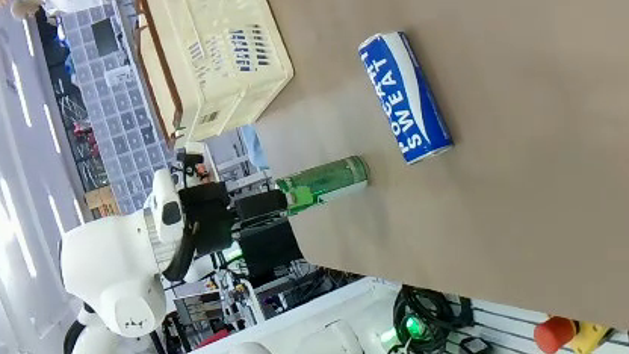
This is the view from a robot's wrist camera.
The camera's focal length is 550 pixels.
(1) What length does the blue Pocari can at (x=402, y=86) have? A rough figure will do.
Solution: About 0.13 meters.
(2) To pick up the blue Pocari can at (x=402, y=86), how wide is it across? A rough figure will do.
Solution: Probably around 0.05 meters.
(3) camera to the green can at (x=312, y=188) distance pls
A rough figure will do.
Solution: Maybe 0.72 meters.
